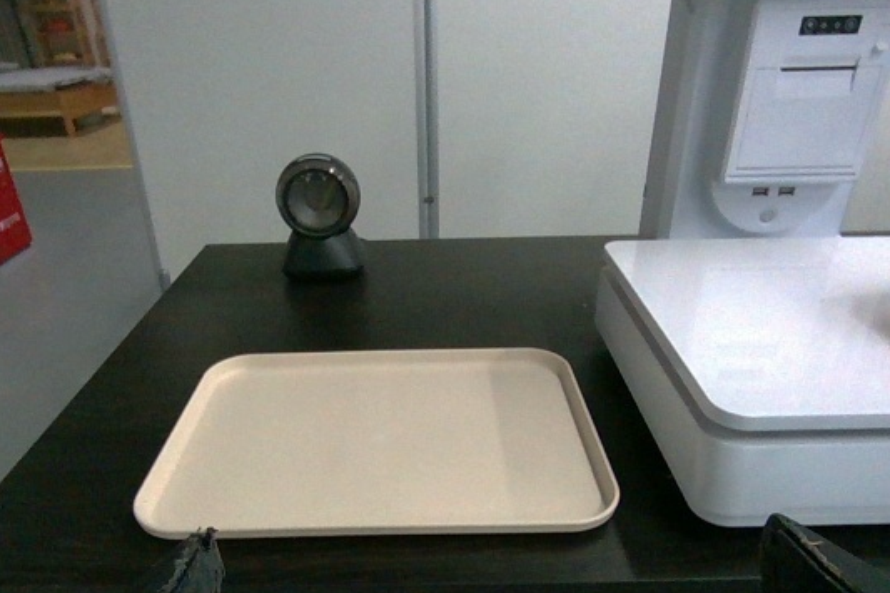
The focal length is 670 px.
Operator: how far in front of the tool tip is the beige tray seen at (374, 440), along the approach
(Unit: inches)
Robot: About 13 inches.
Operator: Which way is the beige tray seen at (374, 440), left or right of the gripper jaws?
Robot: For the beige tray seen at (374, 440), it's left.
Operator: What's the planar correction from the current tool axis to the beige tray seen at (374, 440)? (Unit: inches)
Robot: Move the gripper 2 inches to the left and 8 inches down.
